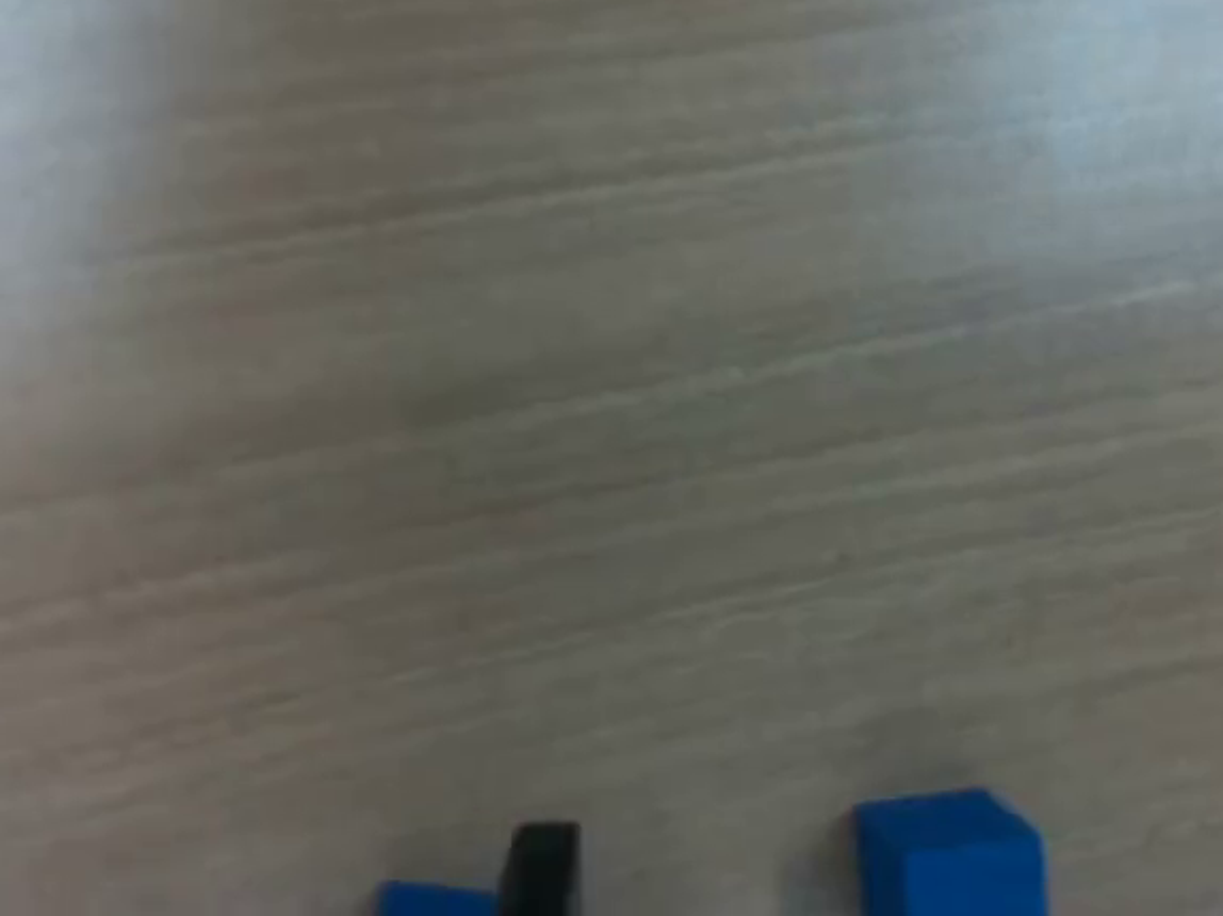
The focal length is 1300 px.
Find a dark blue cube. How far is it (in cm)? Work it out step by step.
Position in the image: (953, 853)
Edges: (859, 852), (1042, 852)
Apparent size = 1042 − 859 = 183 px
Physical size ≈ 3.3 cm
Depth = focal length × physical size ÷ apparent size = 1300 × 3.3 ÷ 183 = 23.4 cm
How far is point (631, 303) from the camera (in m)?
0.234
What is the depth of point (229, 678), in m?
0.223
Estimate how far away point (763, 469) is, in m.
0.239
